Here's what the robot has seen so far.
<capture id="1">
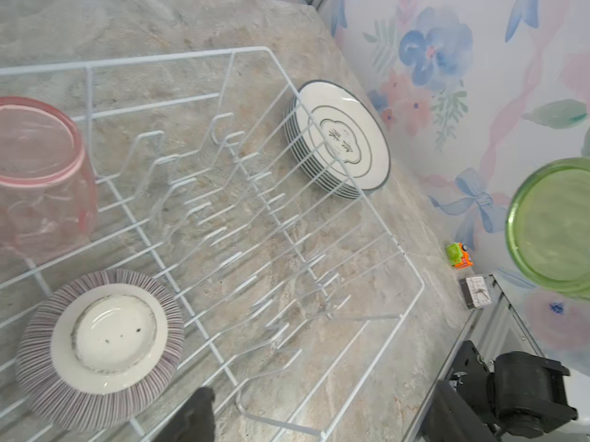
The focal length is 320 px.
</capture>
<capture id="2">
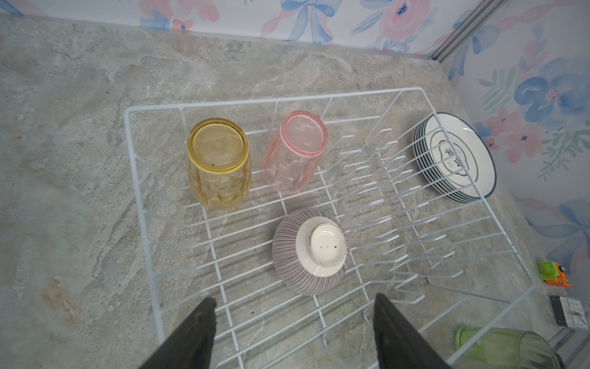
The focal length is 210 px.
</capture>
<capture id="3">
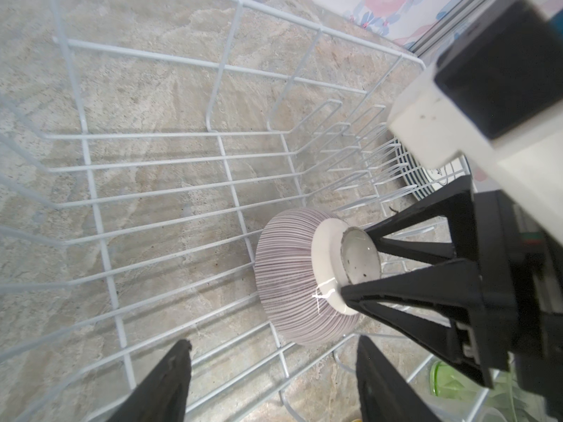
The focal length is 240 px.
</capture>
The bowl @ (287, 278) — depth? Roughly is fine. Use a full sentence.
The bowl @ (287, 278) appears at a camera distance of 166 millimeters.
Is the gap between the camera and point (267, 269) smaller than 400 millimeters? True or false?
true
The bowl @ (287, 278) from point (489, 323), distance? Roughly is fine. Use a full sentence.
The 3D distance between the bowl @ (287, 278) and point (489, 323) comes to 104 millimeters.
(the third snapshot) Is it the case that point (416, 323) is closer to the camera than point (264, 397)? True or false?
true
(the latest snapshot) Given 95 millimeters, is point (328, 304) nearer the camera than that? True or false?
false
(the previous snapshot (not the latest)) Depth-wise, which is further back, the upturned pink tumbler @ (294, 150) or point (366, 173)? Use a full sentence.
Of the upturned pink tumbler @ (294, 150) and point (366, 173), the more distant from the viewpoint is point (366, 173).
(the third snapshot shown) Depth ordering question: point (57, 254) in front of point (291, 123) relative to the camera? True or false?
true
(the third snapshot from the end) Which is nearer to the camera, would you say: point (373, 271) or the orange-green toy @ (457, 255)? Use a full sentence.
Of point (373, 271) and the orange-green toy @ (457, 255), the shallower in depth is point (373, 271).
